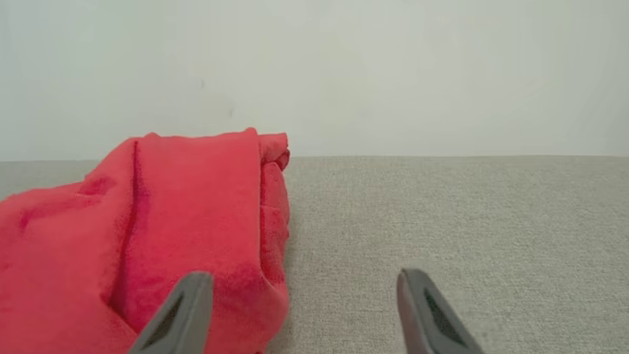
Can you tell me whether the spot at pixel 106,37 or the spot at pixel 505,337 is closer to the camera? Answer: the spot at pixel 505,337
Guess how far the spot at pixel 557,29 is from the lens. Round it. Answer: about 59 cm
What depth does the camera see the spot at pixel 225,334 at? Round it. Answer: about 18 cm
